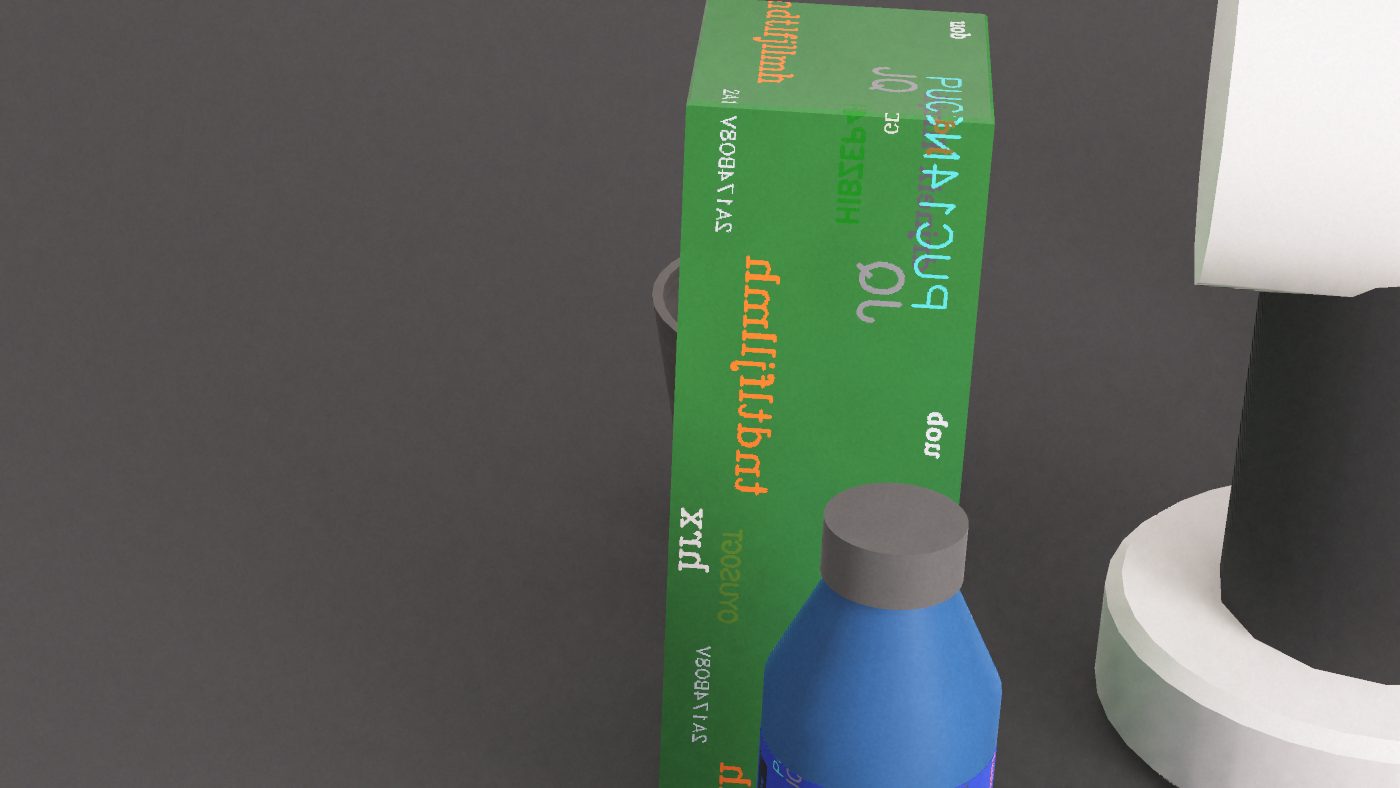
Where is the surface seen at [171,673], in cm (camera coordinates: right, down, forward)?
(-14.1, 7.5, 76.0)

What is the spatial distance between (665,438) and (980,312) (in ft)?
0.480

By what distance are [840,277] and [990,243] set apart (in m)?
0.403

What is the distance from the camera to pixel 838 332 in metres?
0.642

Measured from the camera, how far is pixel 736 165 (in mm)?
625

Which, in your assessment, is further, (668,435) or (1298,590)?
(668,435)

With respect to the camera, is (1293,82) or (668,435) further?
(668,435)

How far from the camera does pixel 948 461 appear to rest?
65.5 centimetres

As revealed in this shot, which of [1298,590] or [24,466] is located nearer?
[1298,590]

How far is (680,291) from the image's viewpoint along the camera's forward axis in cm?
64.0

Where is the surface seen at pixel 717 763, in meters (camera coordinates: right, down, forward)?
(0.004, 0.091, 0.698)

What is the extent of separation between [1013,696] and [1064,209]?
0.335m

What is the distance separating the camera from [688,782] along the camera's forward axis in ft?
2.300

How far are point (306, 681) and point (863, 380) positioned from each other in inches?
7.78

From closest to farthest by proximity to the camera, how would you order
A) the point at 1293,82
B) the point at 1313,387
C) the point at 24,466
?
the point at 1293,82 < the point at 1313,387 < the point at 24,466

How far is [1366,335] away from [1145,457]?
0.711 ft

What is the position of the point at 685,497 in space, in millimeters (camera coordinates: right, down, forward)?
(-3, 24, 664)

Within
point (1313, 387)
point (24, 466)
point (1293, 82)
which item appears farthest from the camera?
point (24, 466)

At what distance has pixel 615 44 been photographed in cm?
119.7

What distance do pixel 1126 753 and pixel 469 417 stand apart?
9.98 inches

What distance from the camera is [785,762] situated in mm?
598

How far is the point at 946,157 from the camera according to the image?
62.1 centimetres

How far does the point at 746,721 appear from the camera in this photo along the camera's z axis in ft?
2.270
